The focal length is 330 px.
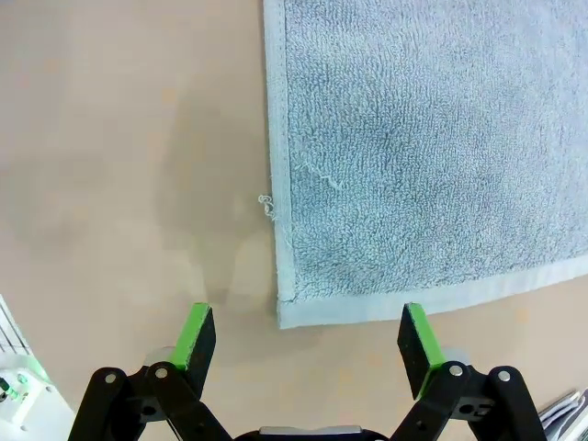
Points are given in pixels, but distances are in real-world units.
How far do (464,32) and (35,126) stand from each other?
0.630 ft

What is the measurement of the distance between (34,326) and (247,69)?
18.9 centimetres

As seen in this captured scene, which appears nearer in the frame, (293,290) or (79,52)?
(79,52)

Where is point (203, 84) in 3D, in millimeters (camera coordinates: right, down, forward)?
(-35, -54, 115)

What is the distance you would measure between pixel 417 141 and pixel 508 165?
5.6 cm

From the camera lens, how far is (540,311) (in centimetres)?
19.2

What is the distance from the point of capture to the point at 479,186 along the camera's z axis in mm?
145

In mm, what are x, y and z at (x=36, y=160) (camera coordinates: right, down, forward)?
(-117, -31, 116)

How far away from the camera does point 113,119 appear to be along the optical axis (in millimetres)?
115

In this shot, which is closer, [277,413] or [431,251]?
[431,251]

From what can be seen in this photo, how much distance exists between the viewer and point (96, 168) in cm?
12.2

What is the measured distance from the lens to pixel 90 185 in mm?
125

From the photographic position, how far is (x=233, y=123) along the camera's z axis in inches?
4.83

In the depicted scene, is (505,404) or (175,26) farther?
(175,26)

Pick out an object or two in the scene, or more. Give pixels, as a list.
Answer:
- loose thread [267, 205]

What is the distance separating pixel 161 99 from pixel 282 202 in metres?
0.065

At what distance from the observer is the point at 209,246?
0.468 feet

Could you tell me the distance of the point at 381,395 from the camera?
0.201 metres
